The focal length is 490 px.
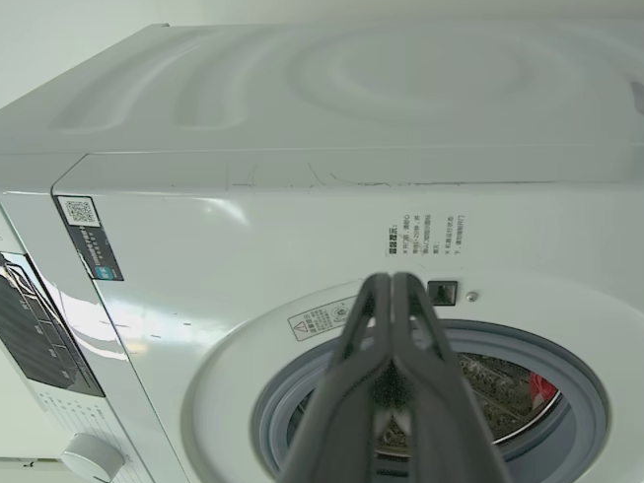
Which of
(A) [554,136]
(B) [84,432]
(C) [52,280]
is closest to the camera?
(A) [554,136]

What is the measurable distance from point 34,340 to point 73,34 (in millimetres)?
656

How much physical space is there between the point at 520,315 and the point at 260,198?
0.215m

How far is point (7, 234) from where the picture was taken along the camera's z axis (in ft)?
1.147

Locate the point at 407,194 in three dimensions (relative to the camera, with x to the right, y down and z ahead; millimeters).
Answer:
(51, -28, 287)

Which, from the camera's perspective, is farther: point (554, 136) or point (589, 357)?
point (589, 357)

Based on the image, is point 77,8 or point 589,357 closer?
point 589,357

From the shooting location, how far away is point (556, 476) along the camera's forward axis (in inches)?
19.10

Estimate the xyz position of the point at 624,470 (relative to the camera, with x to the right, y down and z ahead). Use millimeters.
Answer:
(321, 245, 468)

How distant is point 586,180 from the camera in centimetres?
27.4

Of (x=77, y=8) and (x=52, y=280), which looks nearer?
(x=52, y=280)

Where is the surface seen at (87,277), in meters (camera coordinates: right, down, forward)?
(-0.161, 0.025, 0.359)

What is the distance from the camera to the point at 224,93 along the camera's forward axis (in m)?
0.455

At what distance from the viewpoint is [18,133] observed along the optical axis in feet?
1.310

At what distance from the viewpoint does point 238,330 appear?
1.217ft

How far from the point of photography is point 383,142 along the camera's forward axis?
338 mm

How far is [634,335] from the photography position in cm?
35.7

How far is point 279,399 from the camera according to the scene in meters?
0.439

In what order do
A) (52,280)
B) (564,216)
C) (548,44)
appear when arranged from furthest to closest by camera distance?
(548,44) → (52,280) → (564,216)

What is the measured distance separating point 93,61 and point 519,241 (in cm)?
49.9

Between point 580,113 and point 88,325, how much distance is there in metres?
0.413

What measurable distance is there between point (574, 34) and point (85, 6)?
2.506 feet

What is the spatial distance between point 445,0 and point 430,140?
56.4 centimetres
